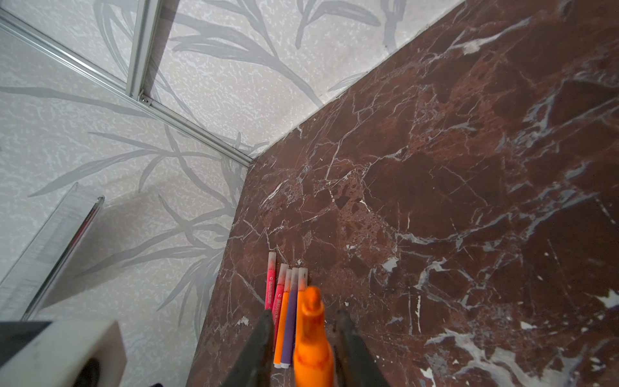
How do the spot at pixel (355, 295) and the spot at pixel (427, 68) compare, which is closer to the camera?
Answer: the spot at pixel (355, 295)
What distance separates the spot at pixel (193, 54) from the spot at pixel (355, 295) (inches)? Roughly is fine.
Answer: 24in
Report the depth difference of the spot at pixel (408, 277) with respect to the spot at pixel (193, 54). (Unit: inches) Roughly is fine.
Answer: -11in
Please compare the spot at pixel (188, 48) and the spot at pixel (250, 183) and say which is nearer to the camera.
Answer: the spot at pixel (188, 48)
